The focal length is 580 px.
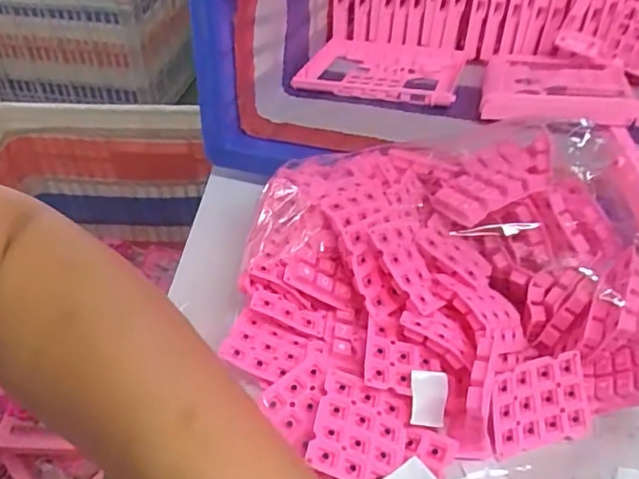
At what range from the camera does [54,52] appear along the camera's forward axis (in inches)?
70.83

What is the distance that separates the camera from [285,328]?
14.86 inches

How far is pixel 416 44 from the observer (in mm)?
681

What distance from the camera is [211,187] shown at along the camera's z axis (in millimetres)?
547

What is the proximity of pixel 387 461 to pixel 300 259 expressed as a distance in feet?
0.427

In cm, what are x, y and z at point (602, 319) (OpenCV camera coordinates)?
(15.9, 4.5, 33.4)

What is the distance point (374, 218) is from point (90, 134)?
3.214 feet

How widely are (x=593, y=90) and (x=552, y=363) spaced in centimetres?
31.6

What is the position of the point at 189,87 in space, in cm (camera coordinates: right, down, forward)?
(-41.9, -49.0, 185.3)

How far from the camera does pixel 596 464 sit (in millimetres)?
333

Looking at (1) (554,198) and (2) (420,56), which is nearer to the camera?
(1) (554,198)

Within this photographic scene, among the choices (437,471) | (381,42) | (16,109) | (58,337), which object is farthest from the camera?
(16,109)

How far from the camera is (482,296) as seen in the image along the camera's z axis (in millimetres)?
365

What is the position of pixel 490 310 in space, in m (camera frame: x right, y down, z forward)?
(0.103, 0.043, 0.356)

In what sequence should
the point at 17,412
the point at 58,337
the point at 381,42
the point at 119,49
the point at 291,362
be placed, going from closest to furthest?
the point at 58,337 → the point at 291,362 → the point at 381,42 → the point at 17,412 → the point at 119,49

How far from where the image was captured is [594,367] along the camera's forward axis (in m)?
0.352

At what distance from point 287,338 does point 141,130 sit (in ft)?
2.927

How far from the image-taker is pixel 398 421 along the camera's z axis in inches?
12.81

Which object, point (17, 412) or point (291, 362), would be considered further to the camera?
point (17, 412)

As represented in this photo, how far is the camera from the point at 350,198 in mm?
379

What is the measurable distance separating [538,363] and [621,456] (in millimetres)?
69

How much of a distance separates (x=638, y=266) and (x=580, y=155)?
0.123m

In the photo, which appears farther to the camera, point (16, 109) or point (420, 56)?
point (16, 109)
